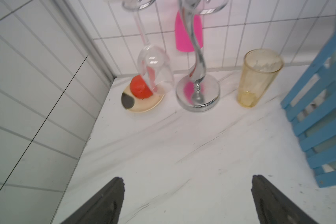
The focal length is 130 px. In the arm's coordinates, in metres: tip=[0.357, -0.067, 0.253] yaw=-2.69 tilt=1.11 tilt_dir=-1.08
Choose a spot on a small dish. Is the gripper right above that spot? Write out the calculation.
Small dish: pixel (143, 106)
Going straight down, the gripper lands at: (187, 200)
Error right in the image ≈ -0.132 m
Error up in the image ≈ 0.231 m
Image right, in the arm's axes = (cos(yaw), sin(yaw)) = (cos(-2.69), sin(-2.69)) = (-0.900, -0.436)
Image up, in the arm's axes = (-sin(yaw), cos(yaw)) = (0.436, -0.900)
Move = error right × image right + error up × image up = -0.132 × (-0.900, -0.436) + 0.231 × (0.436, -0.900) = (0.220, -0.150) m
New position = tip + move = (0.357, -0.067) + (0.220, -0.150) = (0.577, -0.217) m
Length of the move = √(0.220² + (-0.150)²) = 0.266 m
Lined up (within 0.02 m)? 0.266 ≥ 0.02, so no
